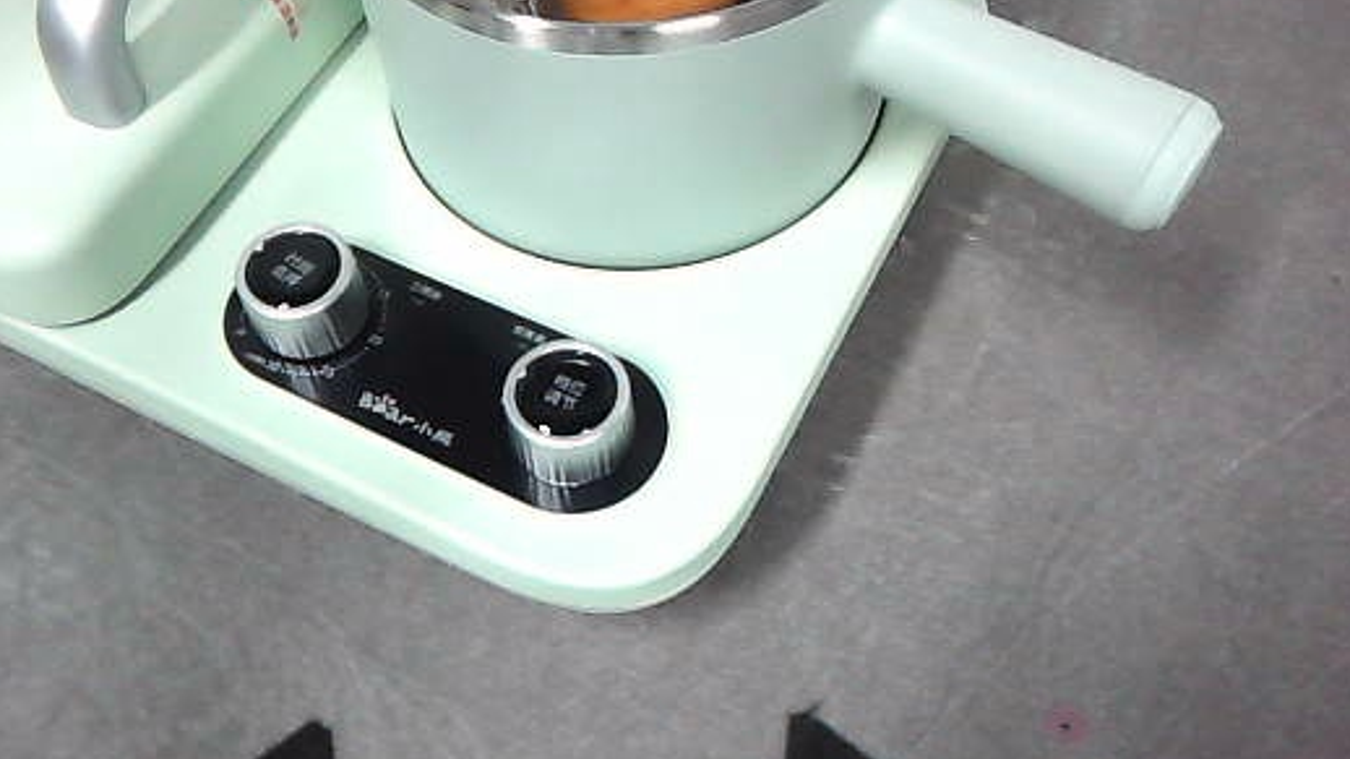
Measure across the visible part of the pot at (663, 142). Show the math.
Physical span ≈ 17.8 cm
Opposite edges: (384, 61), (1106, 61)
Span in the image = 1106 - 384 = 722 px
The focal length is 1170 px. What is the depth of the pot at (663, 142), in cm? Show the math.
Distance = focal length * physical span / span in the image = 1170 * 17.8 / 722 = 28.8 cm
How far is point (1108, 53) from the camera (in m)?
0.44
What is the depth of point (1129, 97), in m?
0.27
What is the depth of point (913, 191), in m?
0.35
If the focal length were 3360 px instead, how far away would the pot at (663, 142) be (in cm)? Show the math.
Distance = focal length * physical span / span in the image = 3360 * 17.8 / 722 = 82.8 cm
